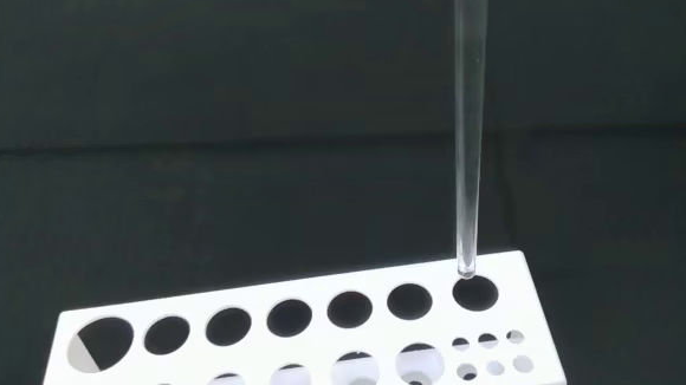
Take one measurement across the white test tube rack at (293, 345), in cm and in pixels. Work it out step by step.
Physical size ~ 23.5 cm
Edge pixels: (57, 327), (548, 327)
Size in the image = 548 - 57 = 491 px
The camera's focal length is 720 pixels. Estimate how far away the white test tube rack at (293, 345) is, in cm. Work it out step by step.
Depth = focal length * physical size / size in the image = 720 * 23.5 / 491 = 34.5 cm
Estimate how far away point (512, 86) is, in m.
0.600
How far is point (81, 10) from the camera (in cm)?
72.9
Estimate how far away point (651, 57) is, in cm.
61.9
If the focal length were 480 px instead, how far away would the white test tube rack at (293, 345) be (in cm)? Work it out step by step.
Depth = focal length * physical size / size in the image = 480 * 23.5 / 491 = 23.0 cm
